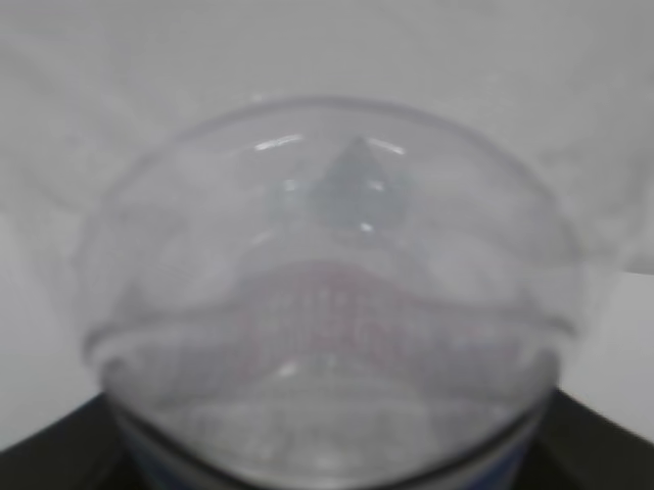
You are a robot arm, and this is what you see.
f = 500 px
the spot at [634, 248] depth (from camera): 265 mm.
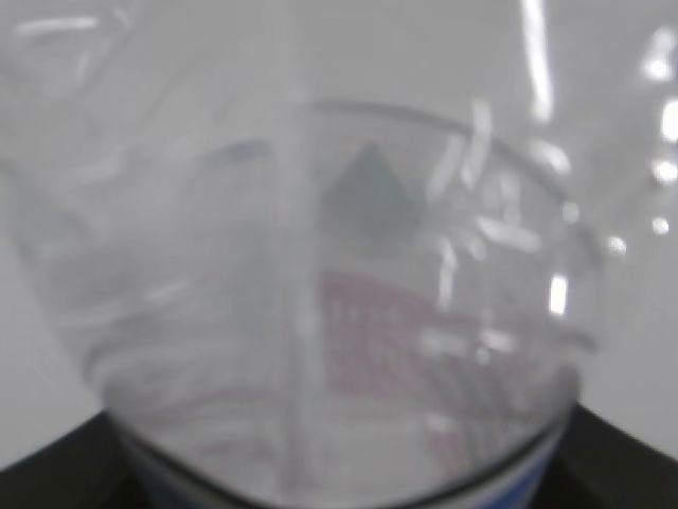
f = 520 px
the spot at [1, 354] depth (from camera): 257 mm.
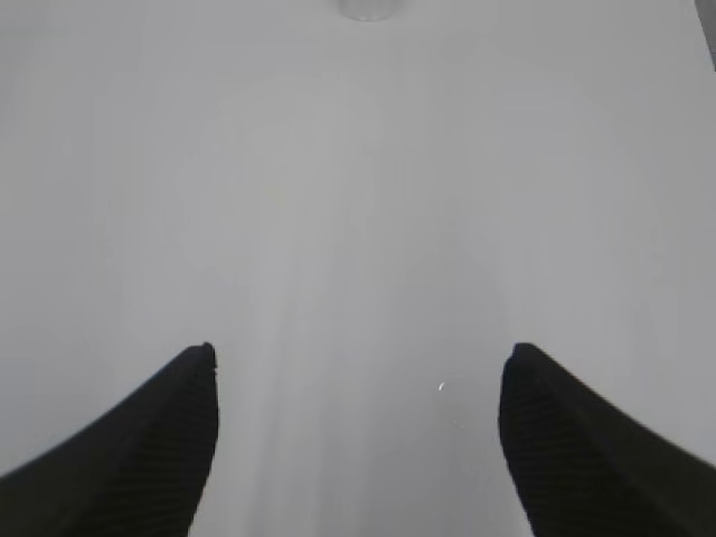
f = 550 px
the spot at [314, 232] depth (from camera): 365 mm.
